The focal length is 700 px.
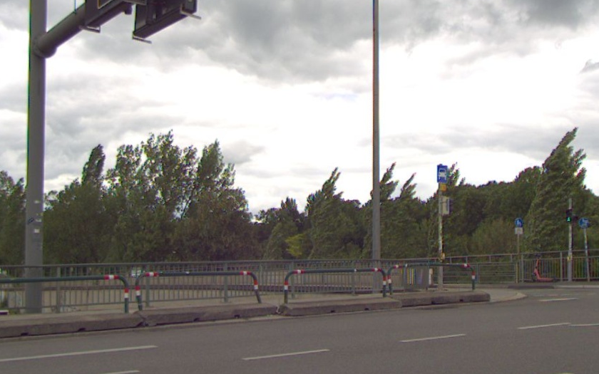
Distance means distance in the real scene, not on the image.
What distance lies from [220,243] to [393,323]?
44892 millimetres

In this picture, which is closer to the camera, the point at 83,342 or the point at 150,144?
the point at 83,342

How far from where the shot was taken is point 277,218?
179 feet

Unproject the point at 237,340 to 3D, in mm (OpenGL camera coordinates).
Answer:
(-936, -2223, -10450)

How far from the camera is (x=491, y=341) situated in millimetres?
10346

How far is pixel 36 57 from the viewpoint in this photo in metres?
15.1

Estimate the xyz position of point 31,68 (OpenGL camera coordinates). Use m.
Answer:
(-5.78, 2.44, -15.06)

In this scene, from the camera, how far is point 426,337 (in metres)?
11.0

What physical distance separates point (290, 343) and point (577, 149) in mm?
35684

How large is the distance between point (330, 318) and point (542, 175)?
81.7 feet

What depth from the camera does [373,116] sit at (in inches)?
1100

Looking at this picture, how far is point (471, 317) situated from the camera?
1339cm

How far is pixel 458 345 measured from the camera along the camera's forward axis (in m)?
9.87

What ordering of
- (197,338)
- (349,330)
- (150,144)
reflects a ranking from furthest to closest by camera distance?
(150,144)
(349,330)
(197,338)

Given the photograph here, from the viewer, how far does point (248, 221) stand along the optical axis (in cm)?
5879

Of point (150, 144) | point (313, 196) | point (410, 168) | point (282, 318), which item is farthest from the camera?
point (150, 144)

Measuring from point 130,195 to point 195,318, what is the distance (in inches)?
2588

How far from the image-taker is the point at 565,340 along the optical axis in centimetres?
1025

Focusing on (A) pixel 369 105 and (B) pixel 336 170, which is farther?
(B) pixel 336 170

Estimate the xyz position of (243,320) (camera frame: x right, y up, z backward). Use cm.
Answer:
(-105, -242, -1300)

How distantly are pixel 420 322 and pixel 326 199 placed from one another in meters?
35.5

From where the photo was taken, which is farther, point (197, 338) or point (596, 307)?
point (596, 307)

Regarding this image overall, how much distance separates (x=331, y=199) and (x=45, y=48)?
35421mm
